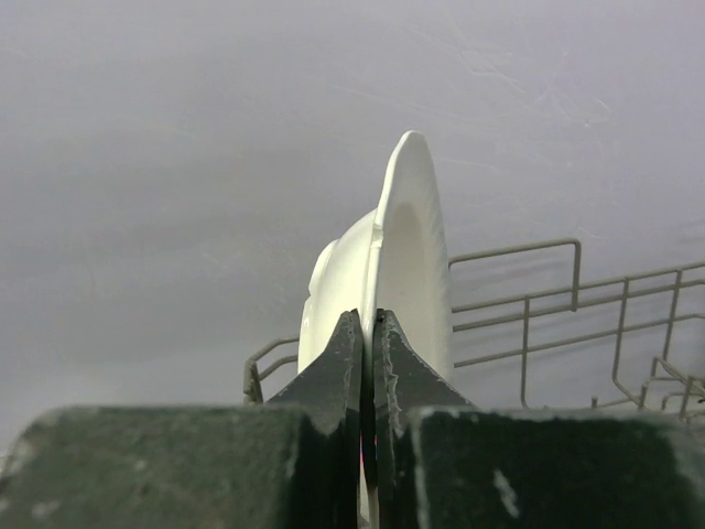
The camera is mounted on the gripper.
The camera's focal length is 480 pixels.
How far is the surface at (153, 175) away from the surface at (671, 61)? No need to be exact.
About 48 centimeters.
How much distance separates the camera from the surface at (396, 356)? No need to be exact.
Its depth is about 10 centimeters.
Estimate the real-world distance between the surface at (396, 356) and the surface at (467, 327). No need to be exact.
~35 centimeters
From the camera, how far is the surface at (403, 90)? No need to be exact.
Approximately 41 centimeters.
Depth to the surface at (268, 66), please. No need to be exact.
Close to 40 centimeters.
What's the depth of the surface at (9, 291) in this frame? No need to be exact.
The camera is 46 centimeters from the surface at (9, 291).
